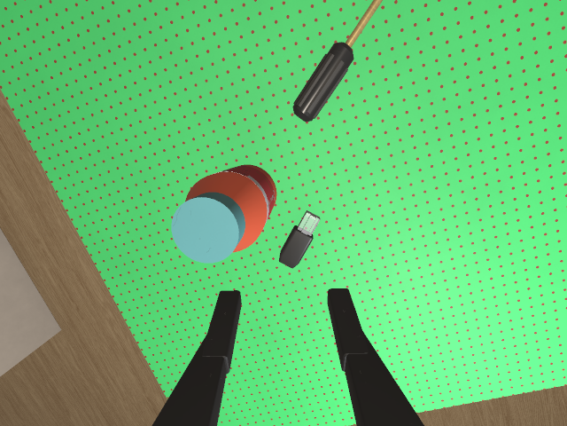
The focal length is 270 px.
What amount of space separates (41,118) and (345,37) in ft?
0.759

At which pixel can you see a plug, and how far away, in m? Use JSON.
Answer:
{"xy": [299, 240], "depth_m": 0.200}

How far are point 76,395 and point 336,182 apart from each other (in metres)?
2.063

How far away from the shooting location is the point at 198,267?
0.738ft

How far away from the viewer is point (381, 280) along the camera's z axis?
215 millimetres

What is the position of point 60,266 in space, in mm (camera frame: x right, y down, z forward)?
(-1089, 262, 1302)

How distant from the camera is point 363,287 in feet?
0.715

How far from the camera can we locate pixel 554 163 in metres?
0.185

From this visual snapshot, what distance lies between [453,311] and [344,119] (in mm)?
177

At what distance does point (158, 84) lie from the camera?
0.191m

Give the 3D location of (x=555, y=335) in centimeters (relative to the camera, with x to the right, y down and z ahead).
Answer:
(22.1, 9.9, 21.6)

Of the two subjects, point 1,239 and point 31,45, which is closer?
point 31,45

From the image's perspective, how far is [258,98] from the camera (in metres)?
0.189

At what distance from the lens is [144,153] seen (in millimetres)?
204

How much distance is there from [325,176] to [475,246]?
0.126 metres

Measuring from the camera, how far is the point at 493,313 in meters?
0.215

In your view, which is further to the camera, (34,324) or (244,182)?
(34,324)

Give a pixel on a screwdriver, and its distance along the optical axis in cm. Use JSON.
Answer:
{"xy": [330, 72], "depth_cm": 16.6}

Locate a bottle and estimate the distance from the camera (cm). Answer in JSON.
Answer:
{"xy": [224, 213], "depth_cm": 11.3}
